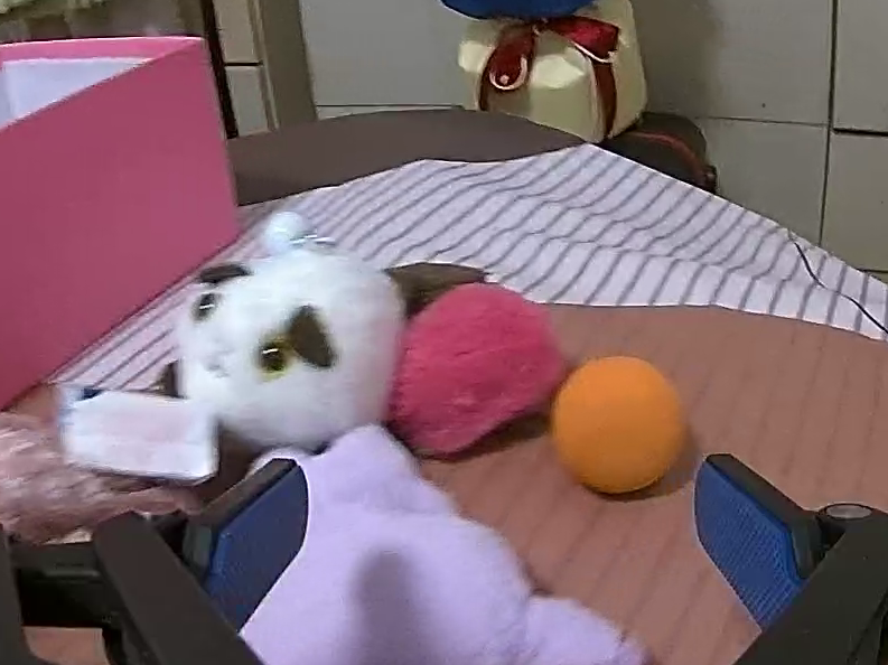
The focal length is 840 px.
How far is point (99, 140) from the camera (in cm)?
32.9
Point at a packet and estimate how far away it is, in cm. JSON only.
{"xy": [140, 434], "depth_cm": 20.8}
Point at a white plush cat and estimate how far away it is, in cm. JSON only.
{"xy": [291, 345], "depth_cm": 23.1}
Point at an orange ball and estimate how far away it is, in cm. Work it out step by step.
Location: (616, 423)
Edge pixels: (595, 358), (640, 491)
Apparent size = sqrt((640 - 595)^2 + (491 - 358)^2) = 140 px
True size: about 4.2 cm
Distance = focal length * true size / apparent size = 840 * 4.2 / 140 = 25.2 cm
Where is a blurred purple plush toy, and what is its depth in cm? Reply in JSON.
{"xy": [409, 580], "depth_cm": 18.1}
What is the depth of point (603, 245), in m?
0.391
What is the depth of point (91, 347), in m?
0.342
